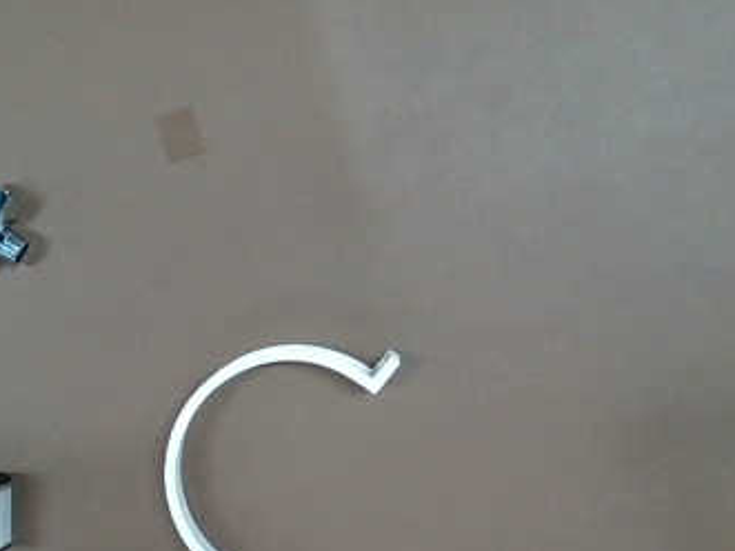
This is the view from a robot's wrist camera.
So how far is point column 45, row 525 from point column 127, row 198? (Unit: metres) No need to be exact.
Roughly 0.22 metres.
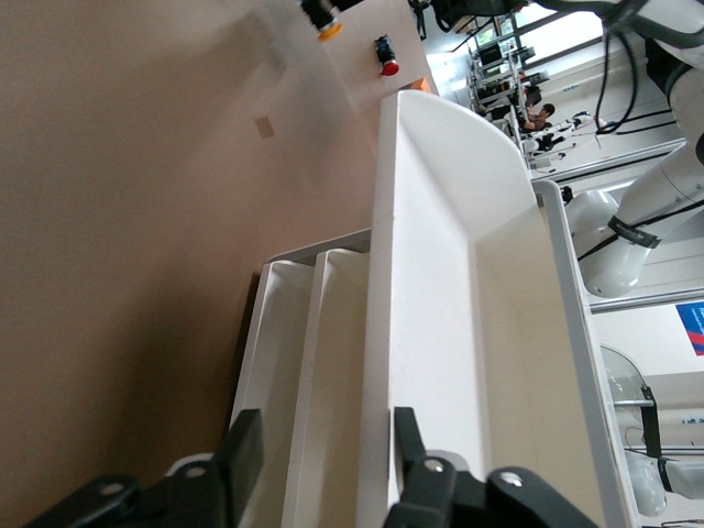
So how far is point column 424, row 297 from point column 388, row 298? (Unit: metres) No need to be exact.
Roughly 0.07 metres.
